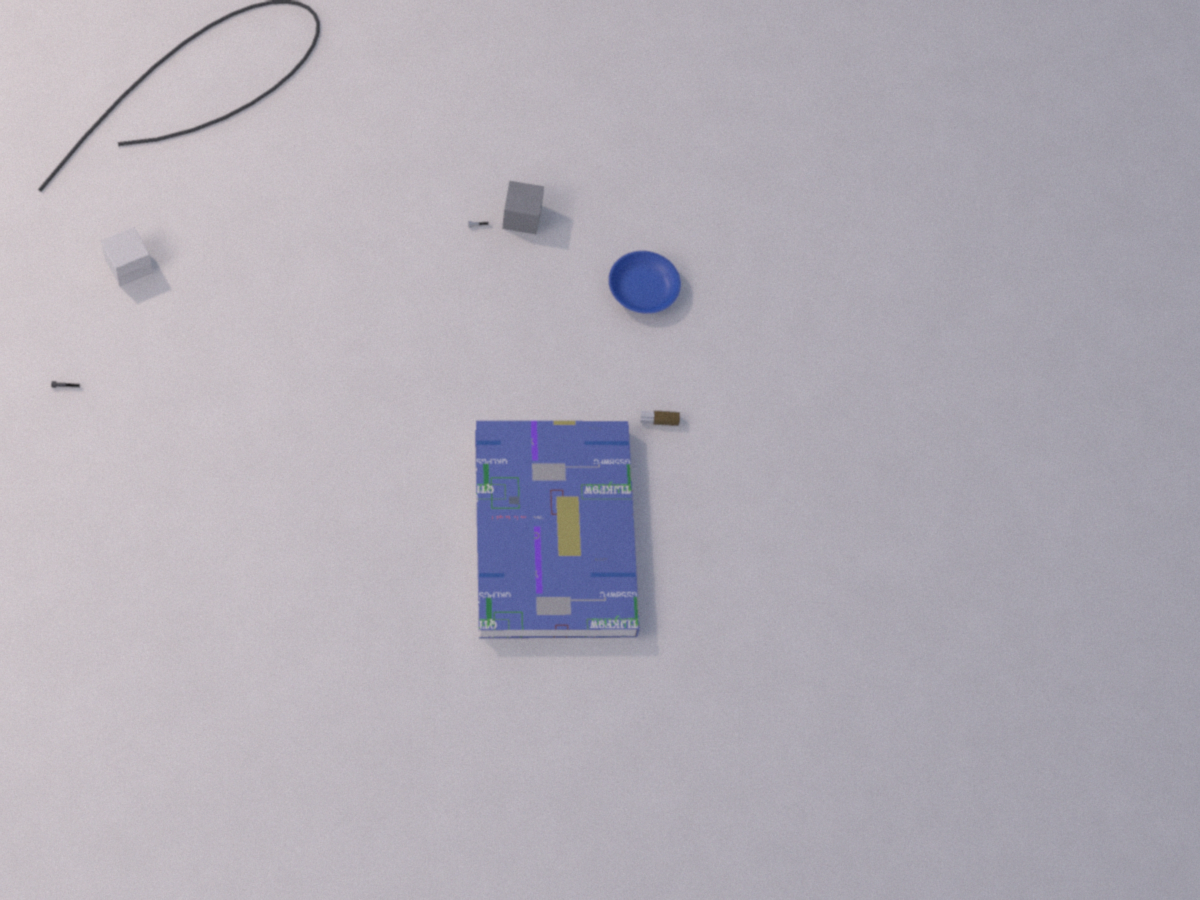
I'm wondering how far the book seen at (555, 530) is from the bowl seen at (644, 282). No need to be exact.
0.3 meters
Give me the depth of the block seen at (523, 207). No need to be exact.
2.5 meters
